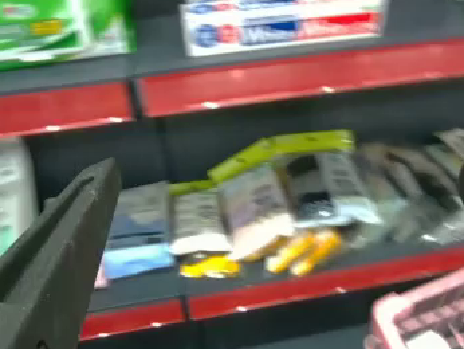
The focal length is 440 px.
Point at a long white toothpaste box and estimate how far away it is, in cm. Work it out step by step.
Pixel: (250, 23)
Edge pixels: (183, 31), (385, 11)
Span in pixels = sqrt((385 - 183)**2 + (31 - 11)**2) = 203 px
True span ~ 22.4 cm
Depth = focal length * true span / span in pixels = 440 * 22.4 / 203 = 48.6 cm
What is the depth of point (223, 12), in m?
0.463
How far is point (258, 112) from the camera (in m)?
0.874
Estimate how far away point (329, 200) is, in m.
0.754
